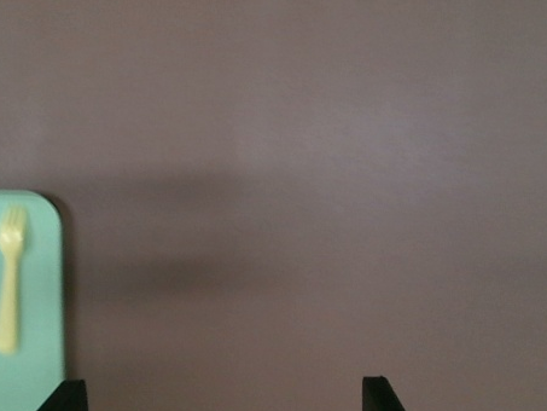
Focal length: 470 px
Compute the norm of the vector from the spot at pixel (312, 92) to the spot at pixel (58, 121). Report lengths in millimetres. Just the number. 258
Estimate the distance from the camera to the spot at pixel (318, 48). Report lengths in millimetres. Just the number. 462
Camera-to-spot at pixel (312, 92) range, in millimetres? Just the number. 465
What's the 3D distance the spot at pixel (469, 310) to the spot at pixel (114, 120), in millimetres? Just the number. 409
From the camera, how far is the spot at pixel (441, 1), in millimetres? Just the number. 458
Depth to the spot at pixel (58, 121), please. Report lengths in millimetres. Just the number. 469
